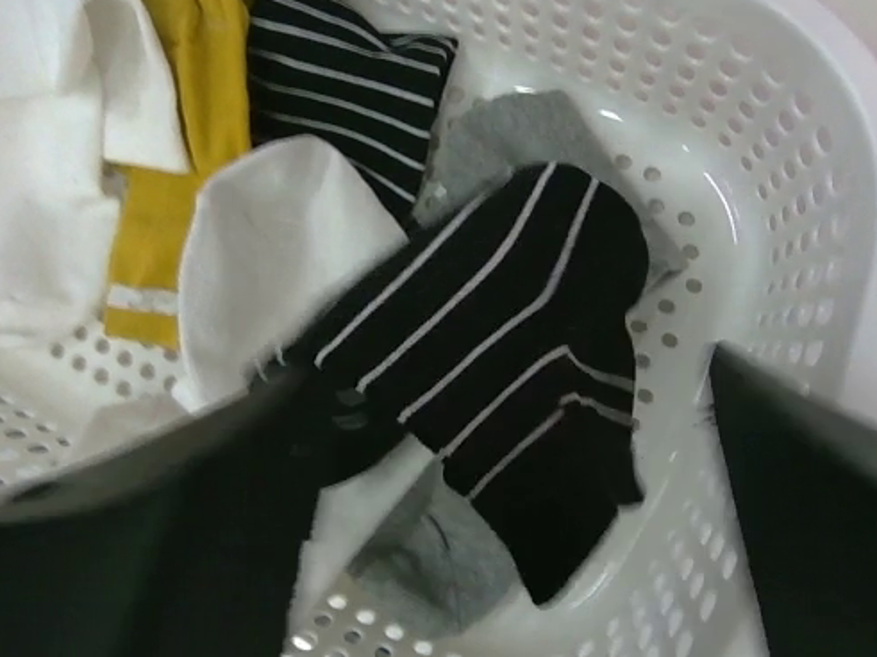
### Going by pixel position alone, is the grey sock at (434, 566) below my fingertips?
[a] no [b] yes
[b]

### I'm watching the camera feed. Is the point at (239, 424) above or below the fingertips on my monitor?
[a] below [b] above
[a]

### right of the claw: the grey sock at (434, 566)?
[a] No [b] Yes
[a]

